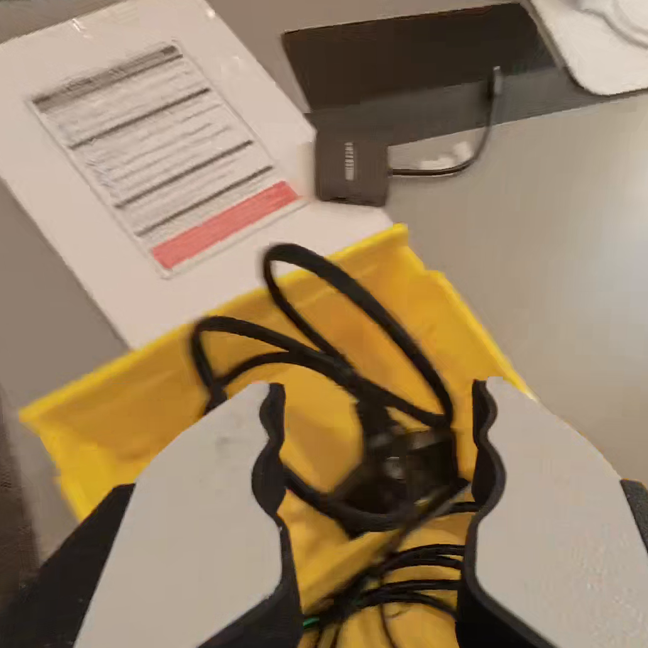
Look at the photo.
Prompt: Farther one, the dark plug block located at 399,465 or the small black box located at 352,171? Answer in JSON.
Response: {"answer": "small black box"}

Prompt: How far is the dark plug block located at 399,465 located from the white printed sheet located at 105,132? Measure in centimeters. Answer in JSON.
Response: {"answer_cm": 33}

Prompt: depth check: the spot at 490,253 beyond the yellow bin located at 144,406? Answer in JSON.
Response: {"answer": true}

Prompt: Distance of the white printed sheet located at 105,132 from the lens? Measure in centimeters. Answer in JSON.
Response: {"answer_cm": 43}

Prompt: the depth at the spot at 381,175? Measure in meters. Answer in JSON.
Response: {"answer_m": 0.43}

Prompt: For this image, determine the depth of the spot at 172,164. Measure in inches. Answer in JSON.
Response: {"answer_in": 17}

